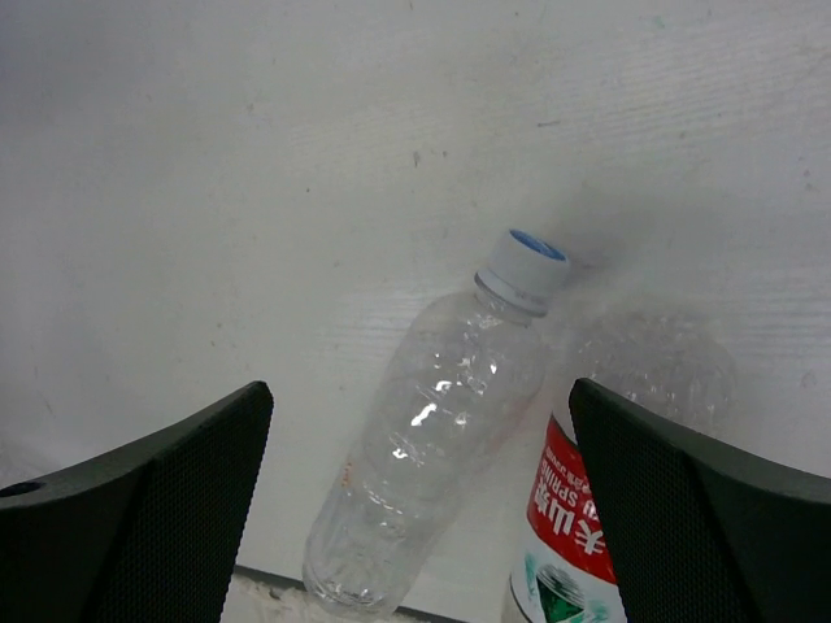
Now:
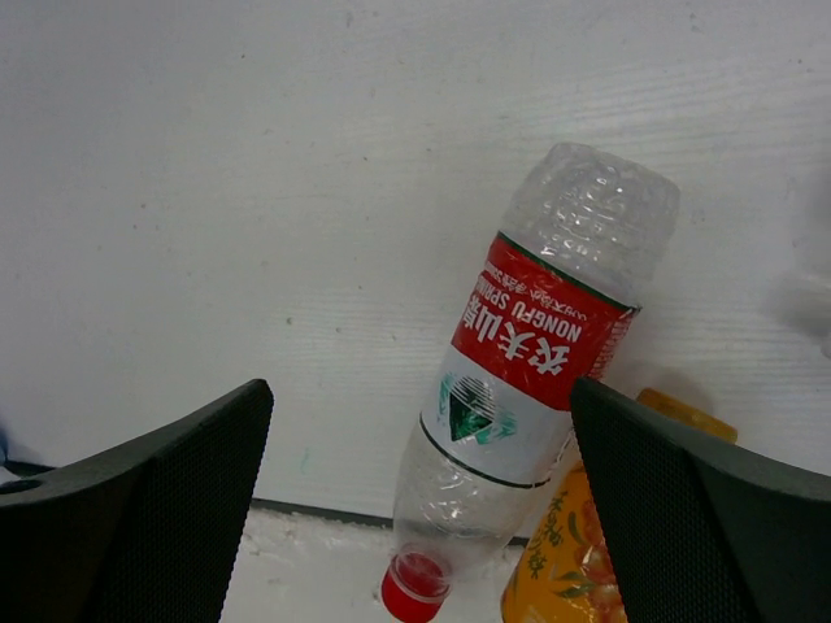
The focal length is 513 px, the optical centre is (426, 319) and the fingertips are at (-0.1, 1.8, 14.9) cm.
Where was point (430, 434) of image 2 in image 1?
[523, 609]
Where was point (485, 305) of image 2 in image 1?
[554, 497]
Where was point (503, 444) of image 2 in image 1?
out of view
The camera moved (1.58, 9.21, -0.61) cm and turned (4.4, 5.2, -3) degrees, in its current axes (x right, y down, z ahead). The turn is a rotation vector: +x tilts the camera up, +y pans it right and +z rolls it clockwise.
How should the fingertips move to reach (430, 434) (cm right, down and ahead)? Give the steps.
In image 1: (523, 609)
Lens distortion: small
Corrected for the turn = (523, 609) rotated by (-4.4, -5.2, 3) degrees = (462, 663)
Parallax in y = 663 - 434 = 229 px
Pixels from centre = 663 - 319 = 344 px
Depth = (focal length * move down - pixels from centre * move ahead) / parallax = (513 * 9.21 - 344 * (-0.61)) / 229 = (4724.73 - (-209.84)) / 229 = 4934.57 / 229 = 21.5 cm
Right of the camera = (x - centre x) * depth / focal length = (430 - 426) * 21.5 / 513 = 0.2 cm
Down from the camera = (y - centre y) * depth / focal length = (434 - 319) * 21.5 / 513 = 4.8 cm
Offset = (right, down, depth) - fingertips = (0.2, 4.8, 21.5) - (-0.1, 1.8, 14.9) = (0.3, 3.0, 6.6) cm
If I closed now, would that point be between the fingertips? no
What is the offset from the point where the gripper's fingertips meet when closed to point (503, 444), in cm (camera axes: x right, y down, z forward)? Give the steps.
In image 1: out of view, so can't triangulate
Depth: about 19.4 cm
Right of the camera = (x - centre x) * depth / focal length = (503 - 426) * 19.4 / 513 = 2.9 cm
Down from the camera = (y - centre y) * depth / focal length = (444 - 319) * 19.4 / 513 = 4.7 cm
Offset = (right, down, depth) - fingertips = (2.9, 4.7, 19.4) - (-0.1, 1.8, 14.9) = (3.0, 2.9, 4.5) cm
If I closed now, would that point be between the fingertips? no
